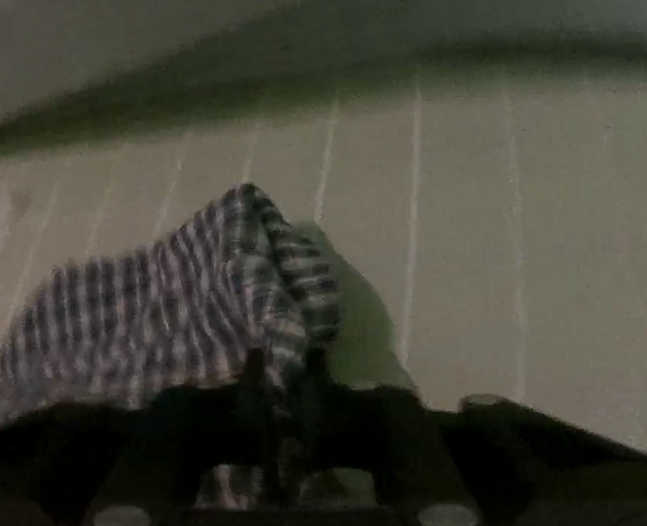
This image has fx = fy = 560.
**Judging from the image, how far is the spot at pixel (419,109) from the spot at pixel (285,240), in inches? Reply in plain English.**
Measured in 3D, the distance from the spot at pixel (419,109) to the spot at pixel (285,240) is 3.7 in.

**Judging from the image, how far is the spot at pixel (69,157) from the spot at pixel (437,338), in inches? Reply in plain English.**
Measured in 3D, the distance from the spot at pixel (69,157) to the spot at pixel (437,338) is 8.3 in.

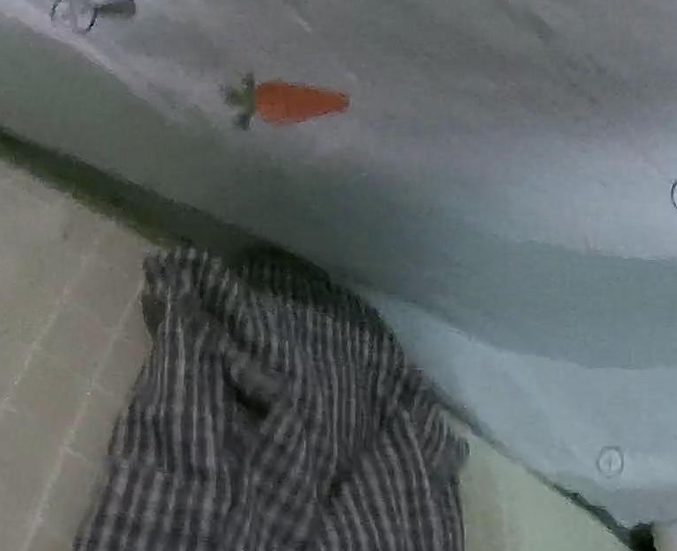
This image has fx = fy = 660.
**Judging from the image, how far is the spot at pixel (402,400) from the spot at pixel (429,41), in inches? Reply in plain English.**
Measured in 3D, the distance from the spot at pixel (402,400) to the spot at pixel (429,41) is 9.8 in.

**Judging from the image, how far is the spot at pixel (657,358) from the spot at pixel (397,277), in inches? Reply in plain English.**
Measured in 3D, the distance from the spot at pixel (657,358) to the spot at pixel (397,277) is 9.4 in.

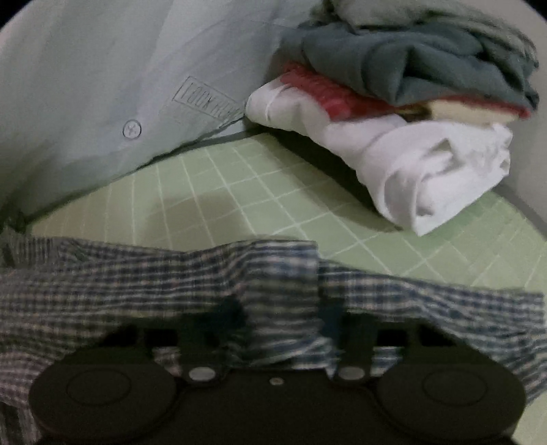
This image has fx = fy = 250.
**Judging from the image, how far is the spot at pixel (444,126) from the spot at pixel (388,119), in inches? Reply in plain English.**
Measured in 3D, the distance from the spot at pixel (444,126) to the spot at pixel (388,119) is 1.6 in.

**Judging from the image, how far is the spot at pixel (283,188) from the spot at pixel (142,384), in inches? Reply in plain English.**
Measured in 3D, the distance from the spot at pixel (283,188) to the spot at pixel (142,384) is 9.6 in.

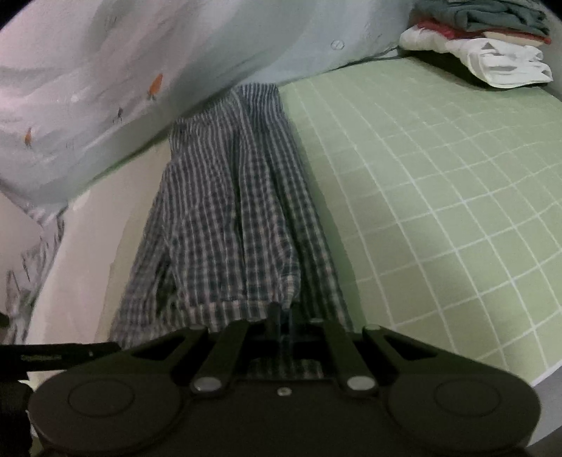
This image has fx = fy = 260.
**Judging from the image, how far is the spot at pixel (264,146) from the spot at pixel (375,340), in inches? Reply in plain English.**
Measured in 3D, the distance from the spot at pixel (264,146) to the spot at pixel (375,340) is 12.0 in.

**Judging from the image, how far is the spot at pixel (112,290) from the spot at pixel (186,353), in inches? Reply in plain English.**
Measured in 3D, the distance from the spot at pixel (112,290) to the spot at pixel (186,353) is 12.1 in.

